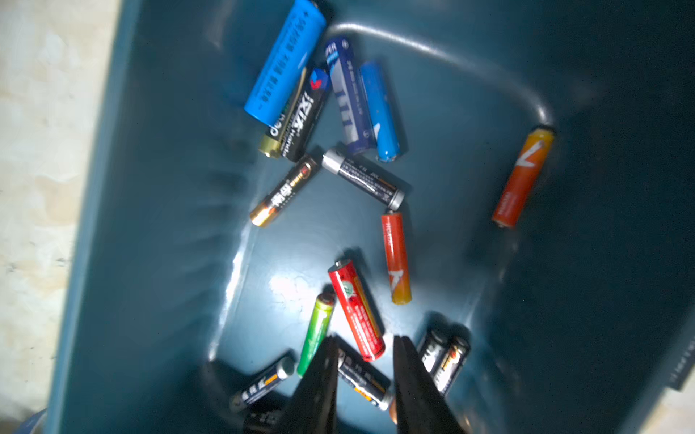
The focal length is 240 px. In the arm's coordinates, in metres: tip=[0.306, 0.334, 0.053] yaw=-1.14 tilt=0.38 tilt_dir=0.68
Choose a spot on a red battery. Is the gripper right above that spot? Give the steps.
Red battery: at (348, 288)
Spot straight below the gripper: (368, 317)
Gap right in the image ≈ -0.010 m
Gap up in the image ≈ 0.014 m
Image right, in the arm's axes = (cos(yaw), sin(yaw)) = (cos(-1.14), sin(-1.14)) = (0.418, -0.909)
Image up, in the arm's axes = (-sin(yaw), cos(yaw)) = (0.909, 0.418)
Move = gap right × image right + gap up × image up = -0.010 × (0.418, -0.909) + 0.014 × (0.909, 0.418) = (0.009, 0.015) m
Goal = tip + move = (0.306, 0.334) + (0.009, 0.015) = (0.315, 0.349) m
Distance to move = √(0.009² + 0.015²) = 0.017 m
Lined up (within 0.02 m)? 0.017 < 0.02, so yes
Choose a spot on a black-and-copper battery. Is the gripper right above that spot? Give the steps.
Black-and-copper battery: at (266, 211)
Spot straight below the gripper: (368, 317)
Gap right in the image ≈ -0.052 m
Gap up in the image ≈ 0.049 m
Image right, in the arm's axes = (cos(yaw), sin(yaw)) = (cos(-1.14), sin(-1.14)) = (0.418, -0.909)
Image up, in the arm's axes = (-sin(yaw), cos(yaw)) = (0.909, 0.418)
Move = gap right × image right + gap up × image up = -0.052 × (0.418, -0.909) + 0.049 × (0.909, 0.418) = (0.023, 0.068) m
Goal = tip + move = (0.306, 0.334) + (0.023, 0.068) = (0.329, 0.402) m
Distance to move = √(0.023² + 0.068²) = 0.072 m
Lined up (within 0.02 m)? 0.072 ≥ 0.02, so no
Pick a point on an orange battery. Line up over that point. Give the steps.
Orange battery: at (541, 137)
Spot straight below the gripper: (368, 317)
Gap right in the image ≈ 0.076 m
Gap up in the image ≈ 0.083 m
Image right, in the arm's axes = (cos(yaw), sin(yaw)) = (cos(-1.14), sin(-1.14)) = (0.418, -0.909)
Image up, in the arm's axes = (-sin(yaw), cos(yaw)) = (0.909, 0.418)
Move = gap right × image right + gap up × image up = 0.076 × (0.418, -0.909) + 0.083 × (0.909, 0.418) = (0.107, -0.034) m
Goal = tip + move = (0.306, 0.334) + (0.107, -0.034) = (0.413, 0.300) m
Distance to move = √(0.107² + (-0.034)²) = 0.112 m
Lined up before the move (within 0.02 m)? 0.112 ≥ 0.02, so no
